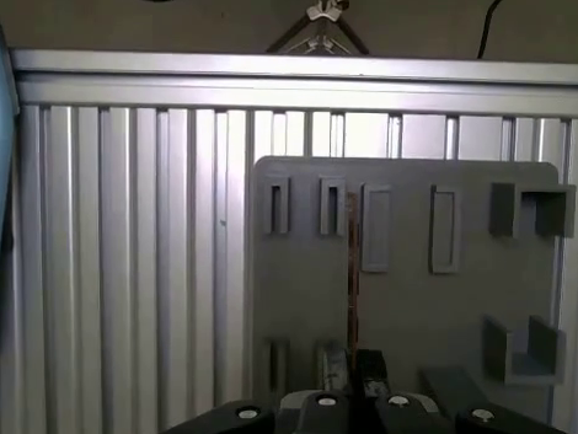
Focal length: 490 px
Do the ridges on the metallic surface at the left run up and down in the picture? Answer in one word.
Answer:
Yes
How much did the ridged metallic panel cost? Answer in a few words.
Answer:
The photo can't tell.
What distance separates the grey holder tray at [408, 310] from the camera (m)? Digits only.
Answer:
0.331
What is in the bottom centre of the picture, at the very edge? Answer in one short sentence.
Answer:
It is a black gripper with silver-coloured screws.
